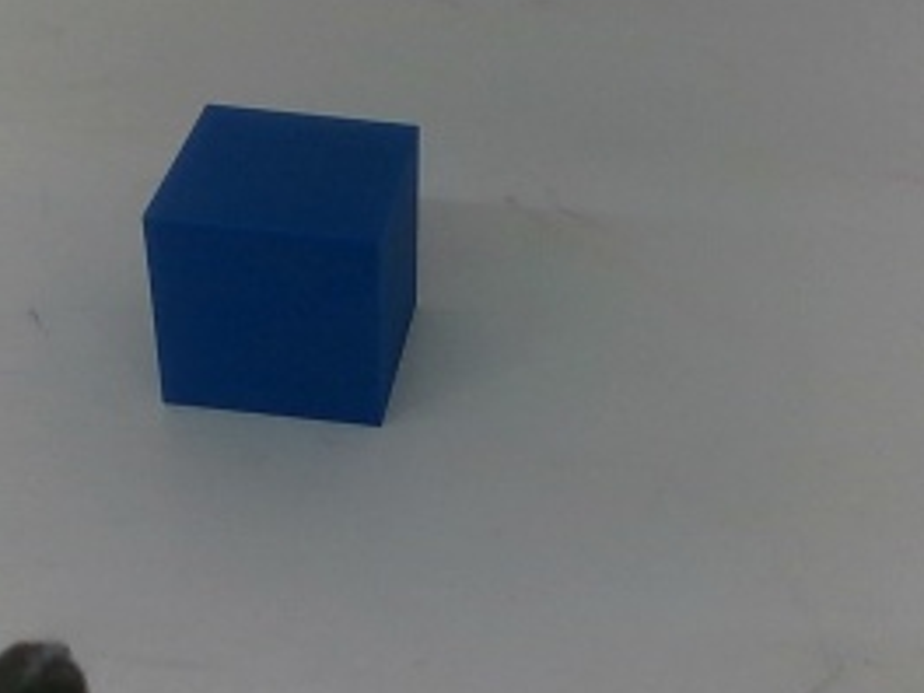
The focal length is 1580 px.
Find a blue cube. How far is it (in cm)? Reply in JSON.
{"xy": [285, 257], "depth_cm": 34.2}
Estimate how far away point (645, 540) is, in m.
0.346
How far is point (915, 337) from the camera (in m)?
0.413
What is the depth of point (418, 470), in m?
0.360
